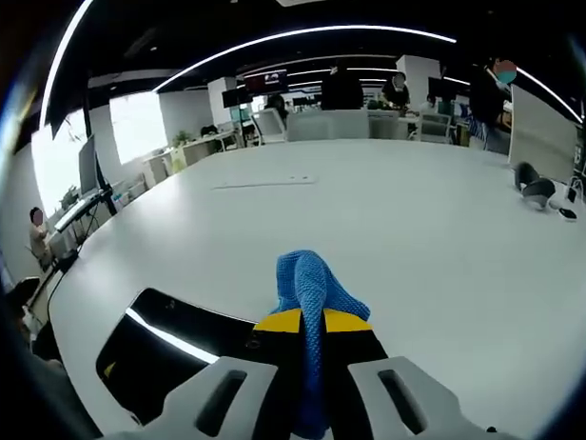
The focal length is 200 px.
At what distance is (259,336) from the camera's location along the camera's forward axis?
74mm

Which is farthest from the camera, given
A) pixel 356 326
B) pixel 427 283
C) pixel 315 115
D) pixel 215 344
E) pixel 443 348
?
pixel 315 115

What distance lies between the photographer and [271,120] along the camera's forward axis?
1.877m

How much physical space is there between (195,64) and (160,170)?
2597mm

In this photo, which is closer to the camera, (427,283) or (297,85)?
(427,283)

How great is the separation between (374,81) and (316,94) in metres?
1.764

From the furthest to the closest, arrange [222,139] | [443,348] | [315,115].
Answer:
1. [222,139]
2. [315,115]
3. [443,348]

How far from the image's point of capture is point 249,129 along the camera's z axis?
431.0 centimetres

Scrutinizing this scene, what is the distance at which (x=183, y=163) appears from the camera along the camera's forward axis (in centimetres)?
340.7

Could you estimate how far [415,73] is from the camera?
333.4 cm

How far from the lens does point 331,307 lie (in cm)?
11.1

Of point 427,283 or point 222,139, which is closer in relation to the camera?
point 427,283

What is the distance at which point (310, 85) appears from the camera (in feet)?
15.943

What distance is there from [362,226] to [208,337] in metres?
0.239

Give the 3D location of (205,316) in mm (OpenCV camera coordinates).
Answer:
(-89, 96, 172)

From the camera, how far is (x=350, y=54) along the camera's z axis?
3.896 meters

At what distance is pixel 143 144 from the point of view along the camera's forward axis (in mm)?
3573

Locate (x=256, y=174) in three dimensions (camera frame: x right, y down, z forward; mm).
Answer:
(-107, -131, 570)

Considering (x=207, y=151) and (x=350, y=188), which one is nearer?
(x=350, y=188)

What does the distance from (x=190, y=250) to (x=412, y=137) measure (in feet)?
8.938

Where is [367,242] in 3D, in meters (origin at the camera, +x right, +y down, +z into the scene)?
(0.095, 0.028, 0.242)

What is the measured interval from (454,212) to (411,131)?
2.560 metres

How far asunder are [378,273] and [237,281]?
15.6 centimetres
